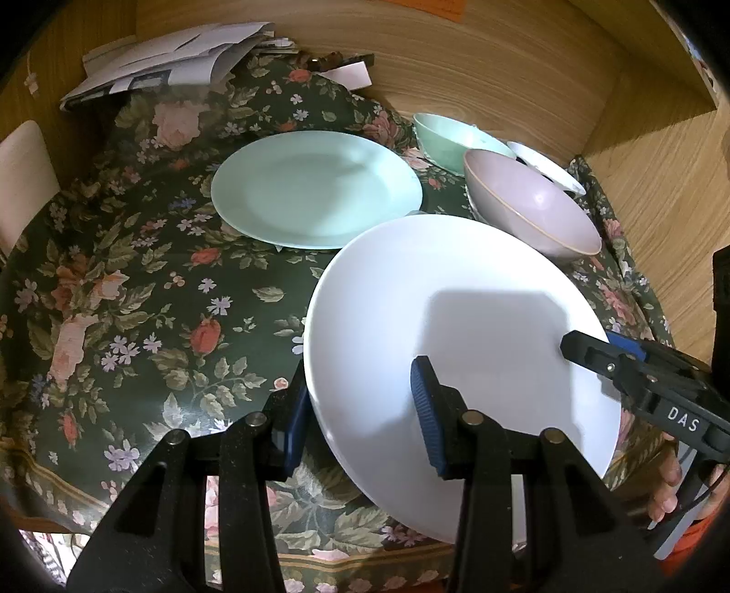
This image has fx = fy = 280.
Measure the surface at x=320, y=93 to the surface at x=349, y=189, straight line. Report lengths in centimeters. 11.4
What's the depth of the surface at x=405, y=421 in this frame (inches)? 4.3
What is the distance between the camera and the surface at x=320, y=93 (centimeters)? 22.9
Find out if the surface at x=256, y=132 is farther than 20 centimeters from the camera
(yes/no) Yes
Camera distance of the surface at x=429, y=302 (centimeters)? 15.7
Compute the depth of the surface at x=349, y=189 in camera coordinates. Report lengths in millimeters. 240
